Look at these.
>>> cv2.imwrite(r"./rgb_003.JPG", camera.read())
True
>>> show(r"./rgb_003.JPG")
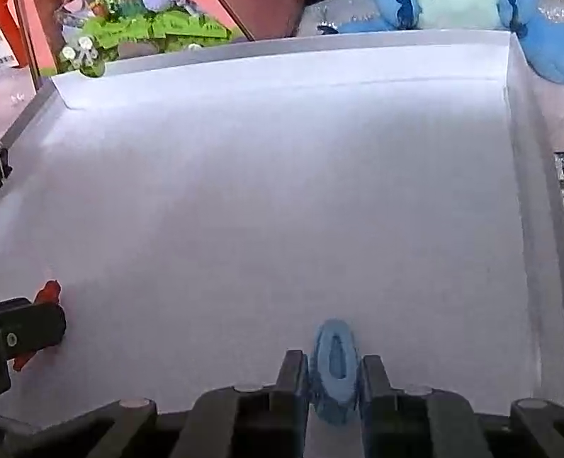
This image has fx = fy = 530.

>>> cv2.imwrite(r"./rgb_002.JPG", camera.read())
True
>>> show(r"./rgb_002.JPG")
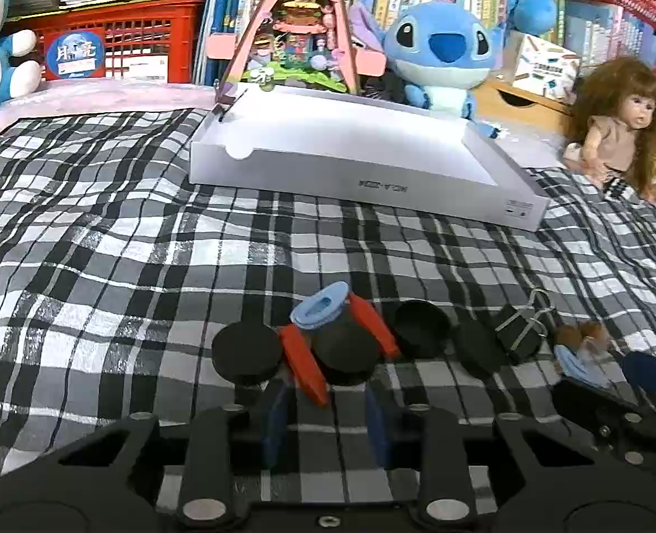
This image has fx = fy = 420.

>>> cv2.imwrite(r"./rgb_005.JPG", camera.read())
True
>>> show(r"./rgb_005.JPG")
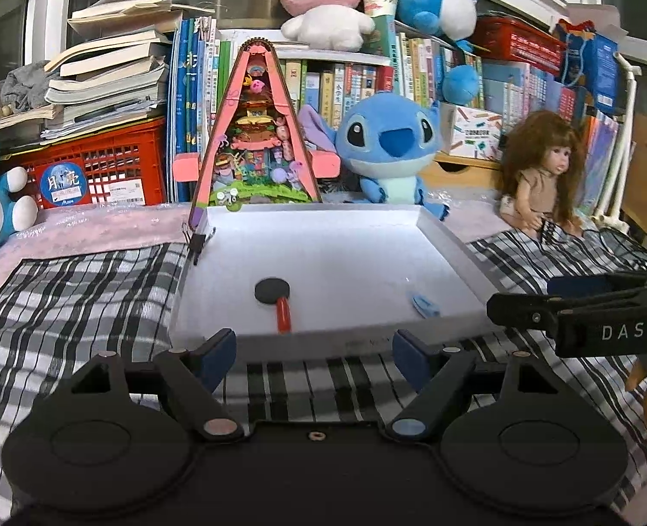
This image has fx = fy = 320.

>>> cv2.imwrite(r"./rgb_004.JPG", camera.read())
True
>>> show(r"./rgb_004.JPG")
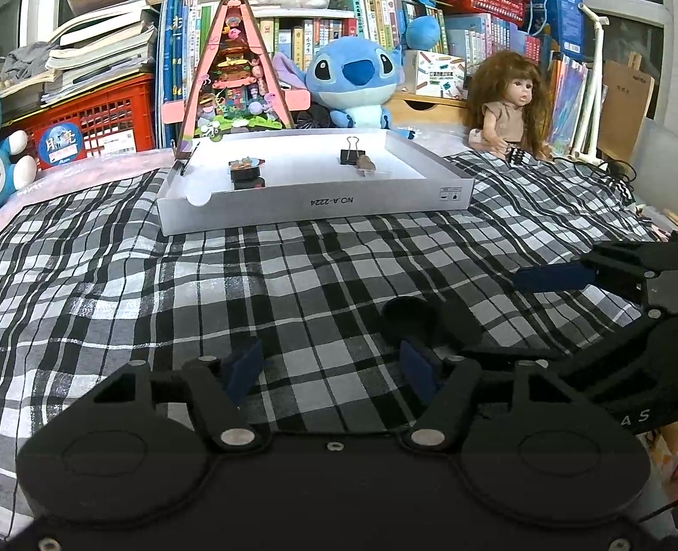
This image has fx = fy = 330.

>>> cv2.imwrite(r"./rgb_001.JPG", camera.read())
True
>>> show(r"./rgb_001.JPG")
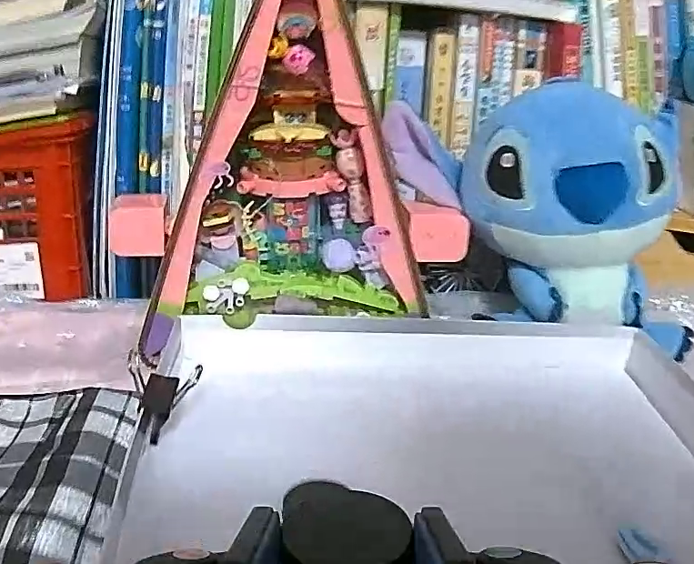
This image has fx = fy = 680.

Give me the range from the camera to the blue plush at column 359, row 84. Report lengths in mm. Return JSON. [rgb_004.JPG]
{"estimate_mm": 410}
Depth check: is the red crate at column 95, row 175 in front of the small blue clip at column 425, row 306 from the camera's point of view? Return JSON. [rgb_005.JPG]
{"estimate": false}
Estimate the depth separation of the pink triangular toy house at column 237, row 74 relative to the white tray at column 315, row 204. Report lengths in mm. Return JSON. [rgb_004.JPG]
{"estimate_mm": 108}
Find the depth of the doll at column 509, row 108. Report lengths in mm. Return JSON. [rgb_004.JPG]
{"estimate_mm": 506}
